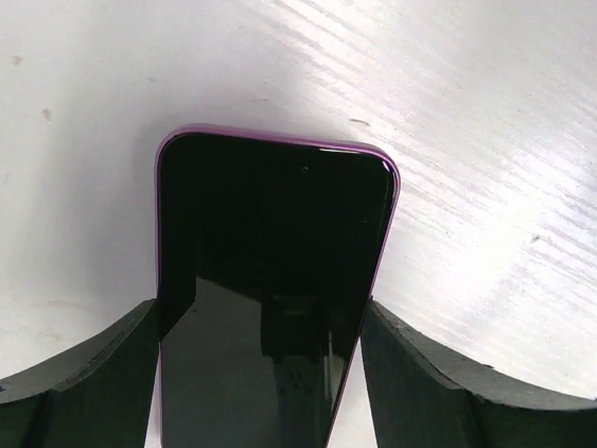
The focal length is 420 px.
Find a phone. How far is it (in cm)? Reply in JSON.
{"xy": [273, 222], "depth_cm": 12.6}
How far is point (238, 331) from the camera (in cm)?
14.4
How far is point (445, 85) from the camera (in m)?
0.134
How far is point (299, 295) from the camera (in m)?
0.138
